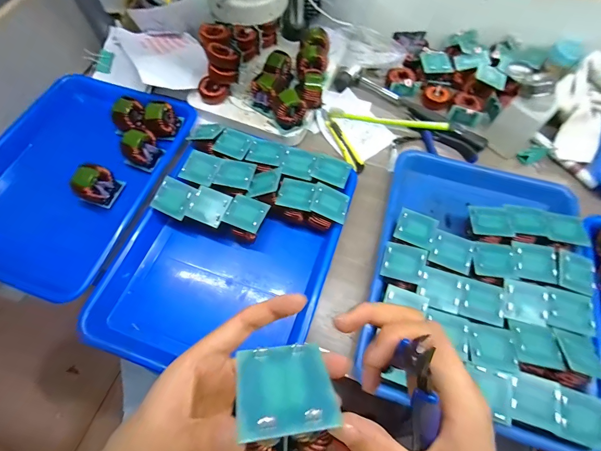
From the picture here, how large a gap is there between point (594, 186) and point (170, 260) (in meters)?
0.633

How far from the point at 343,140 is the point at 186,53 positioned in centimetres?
29.3

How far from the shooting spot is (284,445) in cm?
14.6

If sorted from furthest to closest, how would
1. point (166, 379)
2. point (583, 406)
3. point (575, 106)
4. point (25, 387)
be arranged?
point (25, 387) > point (575, 106) > point (583, 406) > point (166, 379)

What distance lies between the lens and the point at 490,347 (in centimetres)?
31.7

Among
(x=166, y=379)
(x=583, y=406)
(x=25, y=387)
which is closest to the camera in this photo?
(x=166, y=379)

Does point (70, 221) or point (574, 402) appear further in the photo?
point (70, 221)

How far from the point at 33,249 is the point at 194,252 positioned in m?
0.346

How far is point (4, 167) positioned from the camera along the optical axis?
0.467m

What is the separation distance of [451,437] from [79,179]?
0.468 m

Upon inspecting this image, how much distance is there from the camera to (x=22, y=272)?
55.1 centimetres

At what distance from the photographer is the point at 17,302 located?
1.122 metres

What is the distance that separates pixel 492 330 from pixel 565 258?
12.9 cm

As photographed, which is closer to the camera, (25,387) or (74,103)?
(74,103)

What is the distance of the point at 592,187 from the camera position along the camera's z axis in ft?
1.521

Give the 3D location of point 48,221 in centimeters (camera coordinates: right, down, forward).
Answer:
(-46.8, -0.7, 57.2)

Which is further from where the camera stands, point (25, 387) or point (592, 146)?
point (25, 387)

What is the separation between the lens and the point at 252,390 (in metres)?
0.142

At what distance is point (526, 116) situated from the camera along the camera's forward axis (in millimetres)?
438

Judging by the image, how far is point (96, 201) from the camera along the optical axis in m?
0.424

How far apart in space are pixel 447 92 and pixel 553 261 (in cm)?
32.5

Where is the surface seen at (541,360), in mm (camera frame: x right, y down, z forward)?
(249, 139, 315)

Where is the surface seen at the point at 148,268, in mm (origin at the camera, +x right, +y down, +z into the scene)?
(-201, 57, 407)
